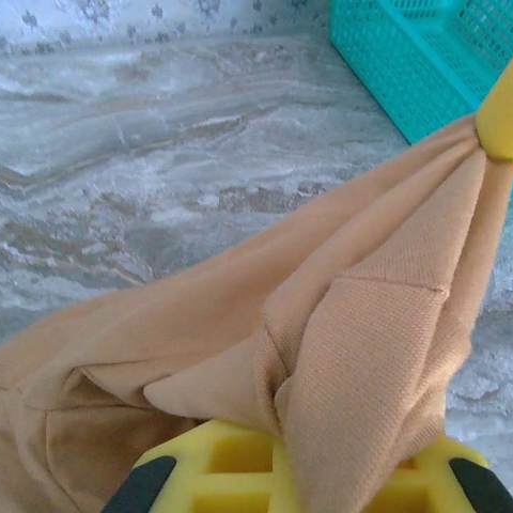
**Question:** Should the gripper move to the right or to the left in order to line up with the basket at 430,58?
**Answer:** right

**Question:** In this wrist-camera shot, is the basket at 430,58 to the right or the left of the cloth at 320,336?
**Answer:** right

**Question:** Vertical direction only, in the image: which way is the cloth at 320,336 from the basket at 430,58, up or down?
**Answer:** down

